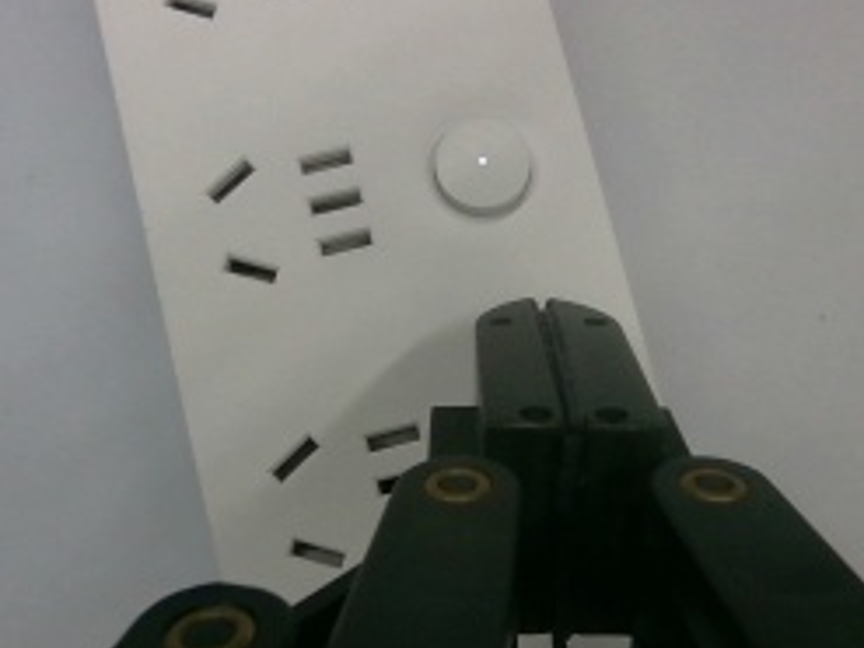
Which direction, left or right, in the image should the round white button located at (484, 166) be carried to place it onto the power strip? Answer in JSON.
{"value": "left"}
If the round white button located at (484, 166) were pushed straight toward the power strip, which way would it move from the camera's view, right or left? Answer in JSON.
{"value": "left"}
